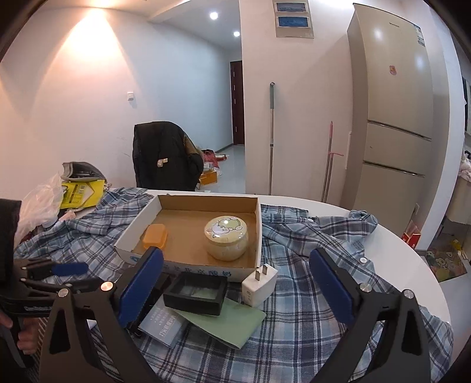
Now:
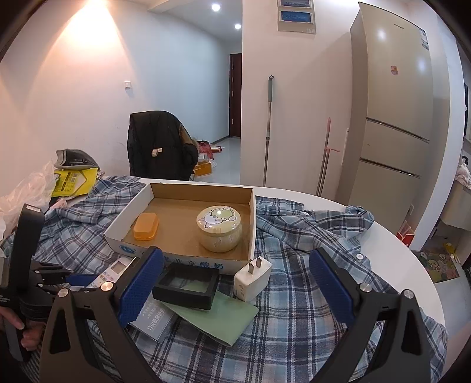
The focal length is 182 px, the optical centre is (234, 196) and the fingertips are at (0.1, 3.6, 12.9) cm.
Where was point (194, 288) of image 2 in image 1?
[203, 295]
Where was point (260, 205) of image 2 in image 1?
[265, 213]
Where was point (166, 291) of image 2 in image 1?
[176, 299]
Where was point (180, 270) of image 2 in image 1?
[190, 279]
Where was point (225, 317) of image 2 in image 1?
[234, 322]
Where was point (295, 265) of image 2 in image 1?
[301, 270]
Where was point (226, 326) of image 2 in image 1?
[234, 330]
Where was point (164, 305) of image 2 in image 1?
[175, 312]
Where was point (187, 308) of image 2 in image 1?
[197, 314]
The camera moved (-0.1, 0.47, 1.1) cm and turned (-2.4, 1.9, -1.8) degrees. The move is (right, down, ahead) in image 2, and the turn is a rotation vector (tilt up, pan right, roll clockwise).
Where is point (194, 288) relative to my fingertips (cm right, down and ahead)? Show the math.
In image 1: (203, 295)
Lens distortion: too large to triangulate
Depth by eye ≈ 20.4 cm
Right of the camera ≈ -5.1 cm
Down from the camera ≈ 11.5 cm
From the fingertips = (right, down, depth) - fingertips = (-5.1, 11.5, 20.4) - (0.1, 3.6, 12.9) = (-5.2, 7.9, 7.5) cm
Would the fingertips close on that exact spot? no
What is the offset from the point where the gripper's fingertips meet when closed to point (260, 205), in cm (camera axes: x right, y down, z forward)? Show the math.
In image 1: (265, 213)
Lens distortion: small
Without the rotation = (265, 213) rotated by (2.4, -1.9, 1.8) degrees = (258, 206)
Parallax in x = 258 - 260 = -2 px, too small to triangulate
Depth by eye ≈ 39.0 cm
Right of the camera = (x - centre x) · depth / focal length = (260 - 234) · 39.0 / 182 = 5.6 cm
Down from the camera = (y - centre y) · depth / focal length = (205 - 196) · 39.0 / 182 = 1.9 cm
From the fingertips = (right, down, depth) - fingertips = (5.6, 1.9, 39.0) - (0.1, 3.6, 12.9) = (5.5, -1.7, 26.1) cm
Would the fingertips close on that exact spot? no
